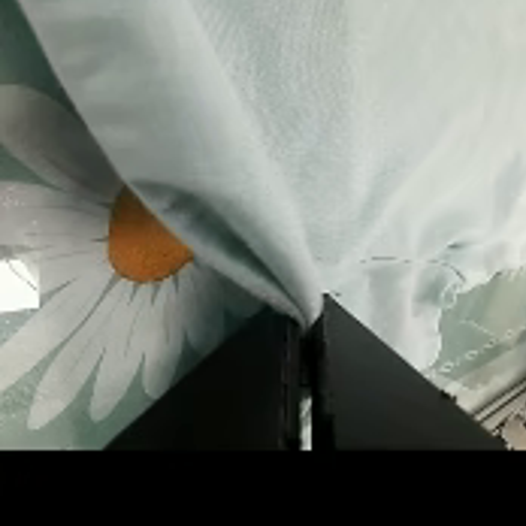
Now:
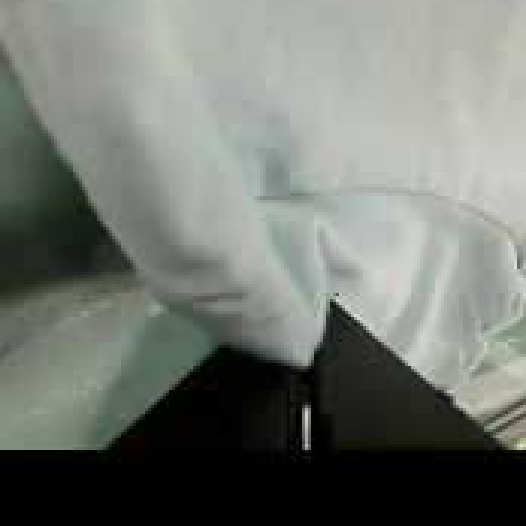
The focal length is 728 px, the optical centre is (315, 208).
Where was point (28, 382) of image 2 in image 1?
out of view
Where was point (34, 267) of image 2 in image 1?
out of view
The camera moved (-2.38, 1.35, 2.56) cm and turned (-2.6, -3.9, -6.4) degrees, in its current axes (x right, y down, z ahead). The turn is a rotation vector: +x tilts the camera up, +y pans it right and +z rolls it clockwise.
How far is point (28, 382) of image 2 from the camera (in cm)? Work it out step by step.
In image 1: out of view, so can't triangulate
Depth ≈ 14.9 cm
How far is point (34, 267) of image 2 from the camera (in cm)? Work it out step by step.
In image 1: out of view, so can't triangulate
Depth ≈ 13.3 cm
